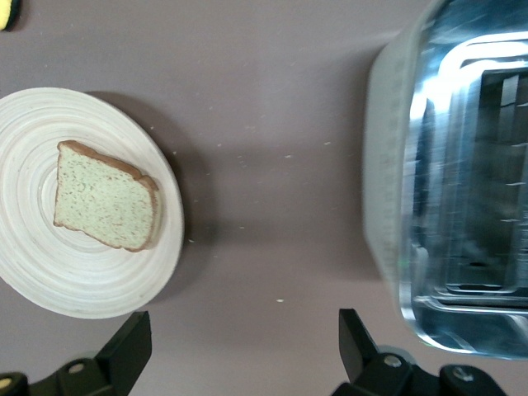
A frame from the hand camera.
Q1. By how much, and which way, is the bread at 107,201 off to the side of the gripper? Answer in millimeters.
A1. I'd say 182 millimeters left.

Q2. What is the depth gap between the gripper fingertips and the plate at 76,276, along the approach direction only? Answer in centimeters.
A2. 28.8 centimeters ahead.

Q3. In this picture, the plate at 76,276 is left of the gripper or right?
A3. Should be left.

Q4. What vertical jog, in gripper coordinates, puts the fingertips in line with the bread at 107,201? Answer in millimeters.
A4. It's 30 millimeters up.

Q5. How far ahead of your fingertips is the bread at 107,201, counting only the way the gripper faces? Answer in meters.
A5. 0.235 meters ahead.

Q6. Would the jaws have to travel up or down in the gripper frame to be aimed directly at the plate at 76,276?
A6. It's down.

